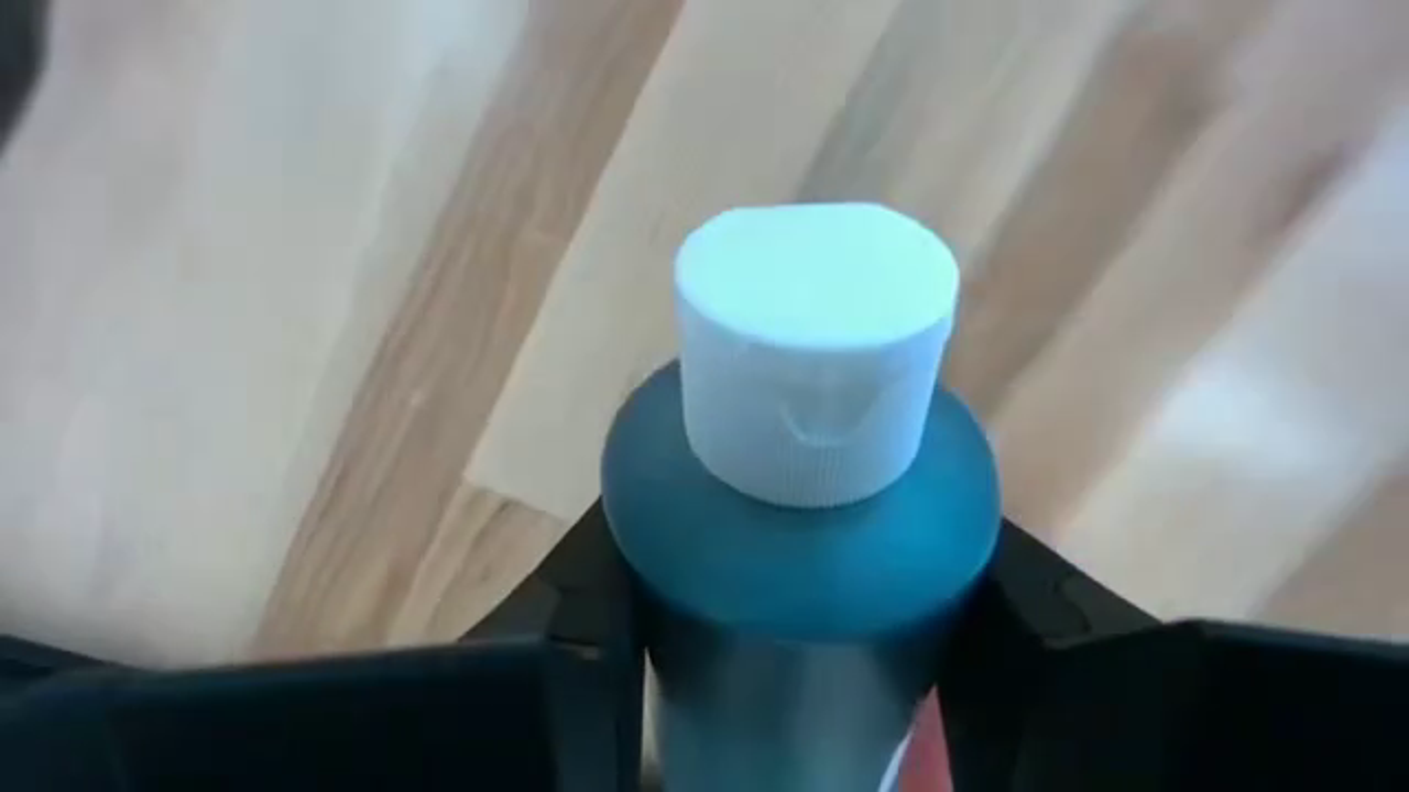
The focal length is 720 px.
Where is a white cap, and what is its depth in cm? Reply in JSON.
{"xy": [815, 282], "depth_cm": 6.9}
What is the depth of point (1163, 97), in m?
0.177
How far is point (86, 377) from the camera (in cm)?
18.2
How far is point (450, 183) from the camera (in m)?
0.171
